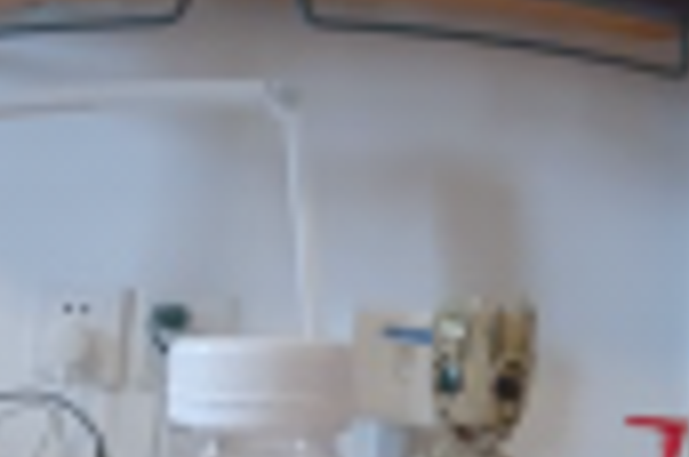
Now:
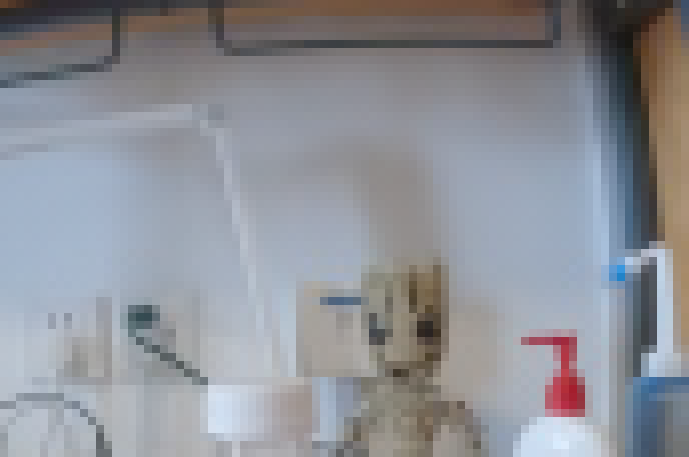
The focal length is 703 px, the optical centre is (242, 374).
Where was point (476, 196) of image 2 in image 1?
[572, 236]
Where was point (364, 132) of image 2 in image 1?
[455, 143]
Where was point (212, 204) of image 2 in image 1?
[269, 201]
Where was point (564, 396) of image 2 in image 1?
out of view
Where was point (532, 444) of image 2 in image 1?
out of view
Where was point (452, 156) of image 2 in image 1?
[551, 186]
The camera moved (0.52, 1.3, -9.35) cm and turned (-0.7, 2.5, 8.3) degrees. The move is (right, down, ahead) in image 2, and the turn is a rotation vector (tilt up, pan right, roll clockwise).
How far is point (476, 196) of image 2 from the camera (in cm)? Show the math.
In image 1: (572, 236)
Lens distortion: too large to triangulate
Depth by eye: about 62.6 cm
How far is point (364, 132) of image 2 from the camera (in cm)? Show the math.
In image 1: (455, 143)
Lens distortion: too large to triangulate
Depth by eye: about 63.2 cm
